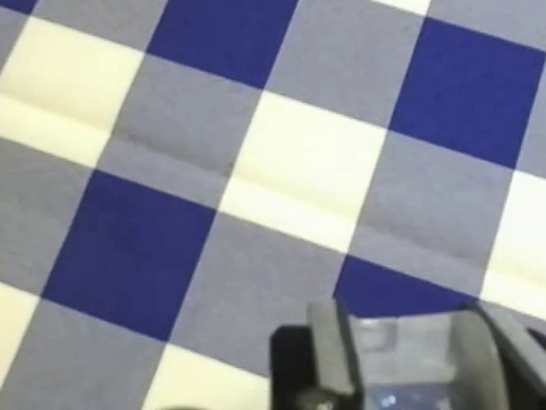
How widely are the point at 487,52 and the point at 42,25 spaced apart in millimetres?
143

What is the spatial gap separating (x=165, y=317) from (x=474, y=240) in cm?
9.4

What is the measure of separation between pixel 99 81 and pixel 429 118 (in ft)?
0.34

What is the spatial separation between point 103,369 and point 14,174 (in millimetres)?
68

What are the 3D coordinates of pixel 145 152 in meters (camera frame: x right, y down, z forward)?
(-0.040, -0.016, 0.281)

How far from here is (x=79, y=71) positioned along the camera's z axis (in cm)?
29.1

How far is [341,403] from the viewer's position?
0.13 meters

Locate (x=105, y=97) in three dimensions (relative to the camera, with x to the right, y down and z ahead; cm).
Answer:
(-5.3, -3.4, 28.8)

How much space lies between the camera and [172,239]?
27.1cm

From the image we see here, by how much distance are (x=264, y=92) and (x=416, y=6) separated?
5.8 cm

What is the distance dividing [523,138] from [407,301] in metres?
0.07

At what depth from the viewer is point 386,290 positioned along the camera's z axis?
266 mm

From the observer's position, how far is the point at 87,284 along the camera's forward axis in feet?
0.87

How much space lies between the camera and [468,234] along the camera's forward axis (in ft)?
0.90

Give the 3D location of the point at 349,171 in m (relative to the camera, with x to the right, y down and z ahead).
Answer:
(0.023, -0.010, 0.280)

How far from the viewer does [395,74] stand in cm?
29.2

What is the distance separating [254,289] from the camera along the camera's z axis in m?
0.27

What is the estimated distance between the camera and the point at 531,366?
139mm
